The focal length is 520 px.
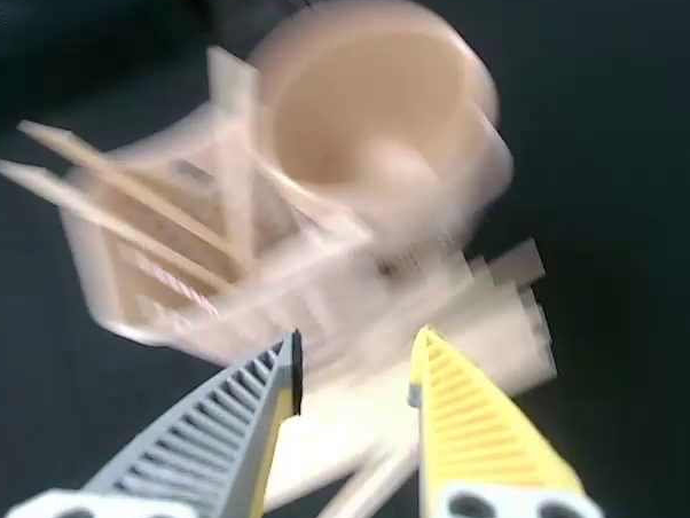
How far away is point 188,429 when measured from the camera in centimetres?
9.0

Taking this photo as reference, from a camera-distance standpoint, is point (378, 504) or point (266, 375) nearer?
point (266, 375)

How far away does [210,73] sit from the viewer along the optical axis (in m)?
0.41

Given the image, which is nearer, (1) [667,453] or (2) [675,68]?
(1) [667,453]

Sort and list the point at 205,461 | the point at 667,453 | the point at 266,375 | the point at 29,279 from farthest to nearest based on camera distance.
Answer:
the point at 29,279 → the point at 667,453 → the point at 266,375 → the point at 205,461

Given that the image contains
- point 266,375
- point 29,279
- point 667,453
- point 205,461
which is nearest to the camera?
point 205,461

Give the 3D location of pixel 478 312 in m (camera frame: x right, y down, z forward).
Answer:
(0.083, 0.033, 0.330)

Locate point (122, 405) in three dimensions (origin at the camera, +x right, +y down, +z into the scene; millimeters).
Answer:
(-141, 92, 326)

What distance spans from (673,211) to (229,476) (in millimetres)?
356

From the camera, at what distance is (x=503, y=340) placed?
322 millimetres

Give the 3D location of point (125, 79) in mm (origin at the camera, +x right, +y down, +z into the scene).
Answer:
(-180, -147, 420)

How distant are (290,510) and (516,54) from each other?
35.3 centimetres

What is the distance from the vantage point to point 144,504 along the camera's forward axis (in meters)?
0.07

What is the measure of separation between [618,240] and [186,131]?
12.33 inches

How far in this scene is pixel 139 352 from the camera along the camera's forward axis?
0.34m

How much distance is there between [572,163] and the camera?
36.3 centimetres

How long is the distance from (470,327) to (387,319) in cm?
5.1

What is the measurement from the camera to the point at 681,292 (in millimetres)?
327

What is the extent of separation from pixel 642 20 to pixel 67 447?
0.51 meters

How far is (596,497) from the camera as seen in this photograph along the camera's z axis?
0.958 feet

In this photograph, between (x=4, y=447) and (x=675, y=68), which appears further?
(x=675, y=68)

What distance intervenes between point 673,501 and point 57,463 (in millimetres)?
355

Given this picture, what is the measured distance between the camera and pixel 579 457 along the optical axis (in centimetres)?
29.9
